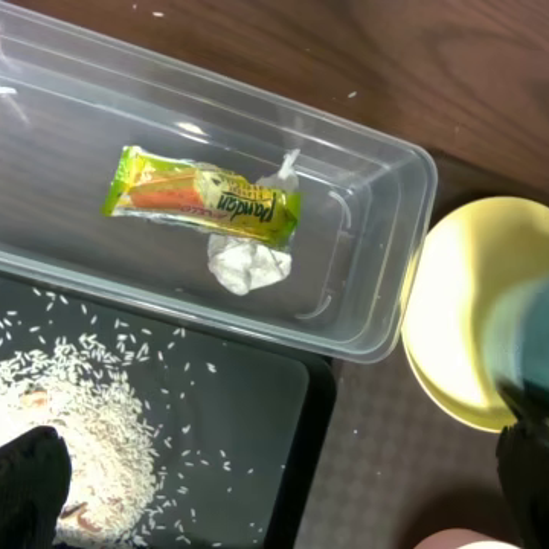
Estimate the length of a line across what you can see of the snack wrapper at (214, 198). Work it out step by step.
Physical size ~ 13.2 cm
Edges: (115, 179), (298, 215)
Apparent size = sqrt((298 - 115)**2 + (215 - 179)**2) = 187 px
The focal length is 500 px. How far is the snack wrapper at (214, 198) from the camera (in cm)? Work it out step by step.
Depth = focal length * physical size / apparent size = 500 * 13.2 / 187 = 35.3 cm
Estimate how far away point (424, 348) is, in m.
0.40
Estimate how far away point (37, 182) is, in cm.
35.5
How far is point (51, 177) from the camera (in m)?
0.36
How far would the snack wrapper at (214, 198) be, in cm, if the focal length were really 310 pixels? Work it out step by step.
Depth = focal length * physical size / apparent size = 310 * 13.2 / 187 = 21.9 cm
